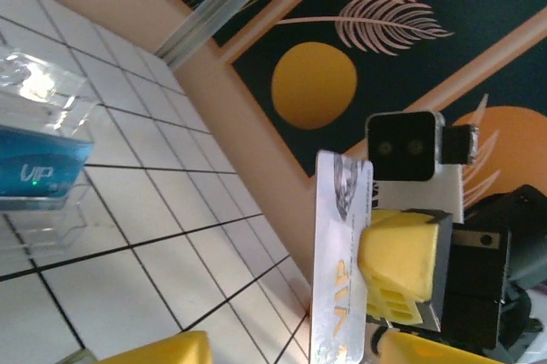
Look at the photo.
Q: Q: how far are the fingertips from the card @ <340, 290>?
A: approximately 41 mm
